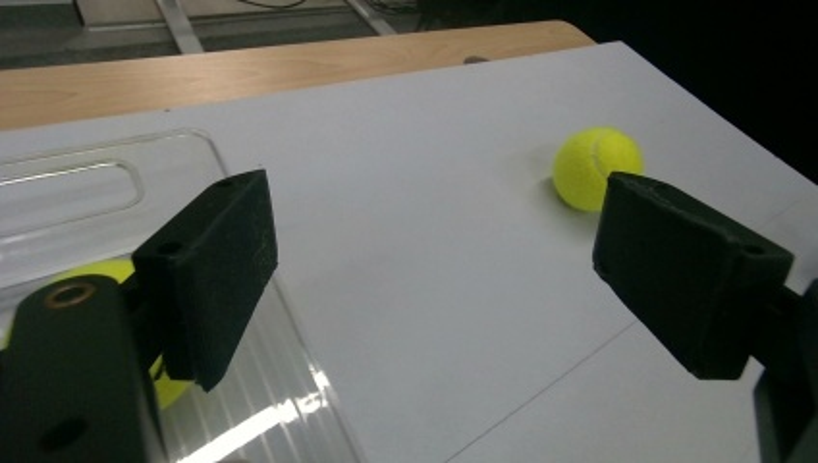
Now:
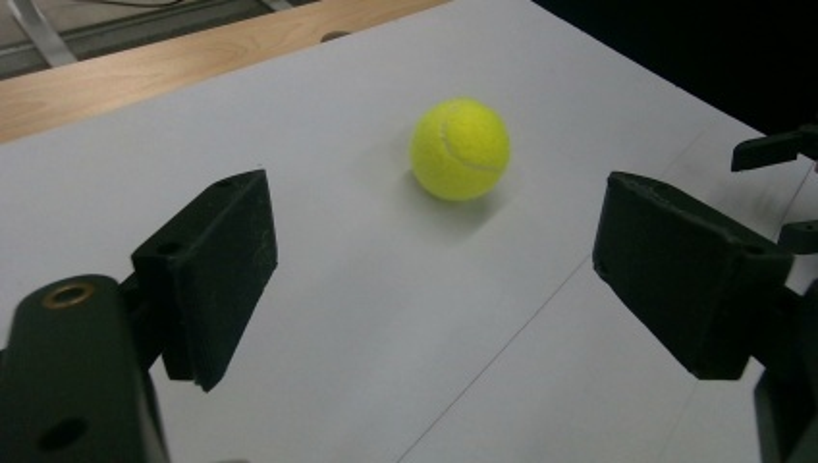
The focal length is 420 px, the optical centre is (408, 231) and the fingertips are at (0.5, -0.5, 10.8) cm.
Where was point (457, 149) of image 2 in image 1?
[603, 166]
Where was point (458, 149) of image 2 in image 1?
[605, 166]
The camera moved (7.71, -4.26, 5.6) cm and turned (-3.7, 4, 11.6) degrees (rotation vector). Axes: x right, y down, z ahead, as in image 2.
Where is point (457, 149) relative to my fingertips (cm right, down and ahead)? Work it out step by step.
Same point in image 1: (603, 166)
Lens distortion: small
Without the rotation = (603, 166) rotated by (3.7, -4, -11.6) degrees = (552, 106)
Parallax in x = 552 - 457 = 95 px
Pixels from centre = 552 - 408 = 144 px
Depth = (focal length * move right - pixels from centre * move ahead) / parallax = (420 * 7.71 - 144 * 5.6) / 95 = (3238.2 - 806.4) / 95 = 2431.8 / 95 = 25.6 cm
Right of the camera = (x - centre x) * depth / focal length = (457 - 408) * 25.6 / 420 = 3.0 cm
Down from the camera = (y - centre y) * depth / focal length = (149 - 231) * 25.6 / 420 = -5.0 cm
From the fingertips = (right, down, depth) - fingertips = (3.0, -5.0, 25.6) - (0.5, -0.5, 10.8) = (2.5, -4.5, 14.8) cm
Between the fingers? no
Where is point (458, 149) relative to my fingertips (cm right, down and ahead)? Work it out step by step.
Same point in image 1: (605, 166)
Lens distortion: small
Without the rotation = (605, 166) rotated by (3.7, -4, -11.6) degrees = (554, 105)
Parallax in x = 554 - 458 = 96 px
Pixels from centre = 554 - 408 = 146 px
Depth = (focal length * move right - pixels from centre * move ahead) / parallax = (420 * 7.71 - 146 * 5.6) / 96 = (3238.2 - 817.6) / 96 = 2420.6 / 96 = 25.2 cm
Right of the camera = (x - centre x) * depth / focal length = (458 - 408) * 25.2 / 420 = 3.0 cm
Down from the camera = (y - centre y) * depth / focal length = (149 - 231) * 25.2 / 420 = -4.9 cm
From the fingertips = (right, down, depth) - fingertips = (3.0, -4.9, 25.2) - (0.5, -0.5, 10.8) = (2.5, -4.4, 14.4) cm
Between the fingers? no
